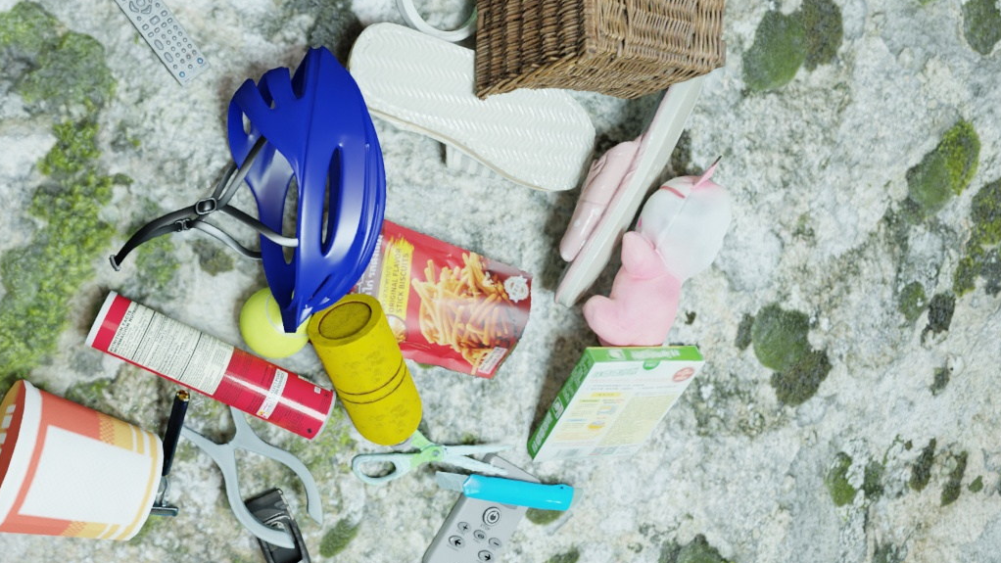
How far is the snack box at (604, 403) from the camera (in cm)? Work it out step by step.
Edges: (528, 452), (702, 356)
Real size parallel to the image plane: about 20.8 cm
Apparent size = sqrt((702 - 528)^2 + (452 - 356)^2) = 199 px
Focal length: about 900 px
Depth = focal length * real size / apparent size = 900 * 20.8 / 199 = 94.1 cm
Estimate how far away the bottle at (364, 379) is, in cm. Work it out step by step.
Edges: (335, 303), (405, 442)
Real size parallel to the image plane: about 14.5 cm
Apparent size = sqrt((405 - 335)^2 + (442 - 303)^2) = 156 px
Depth = focal length * real size / apparent size = 900 * 14.5 / 156 = 83.7 cm
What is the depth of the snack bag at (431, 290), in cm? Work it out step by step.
Edges: (361, 277), (521, 337)
Real size parallel to the image plane: about 16.7 cm
Apparent size = sqrt((521 - 361)^2 + (337 - 277)^2) = 171 px
Depth = focal length * real size / apparent size = 900 * 16.7 / 171 = 87.9 cm
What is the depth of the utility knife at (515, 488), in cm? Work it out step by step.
Edges: (437, 484), (576, 499)
Real size parallel to the image plane: about 14.7 cm
Apparent size = sqrt((576 - 437)^2 + (499 - 484)^2) = 140 px
Depth = focal length * real size / apparent size = 900 * 14.7 / 140 = 94.5 cm
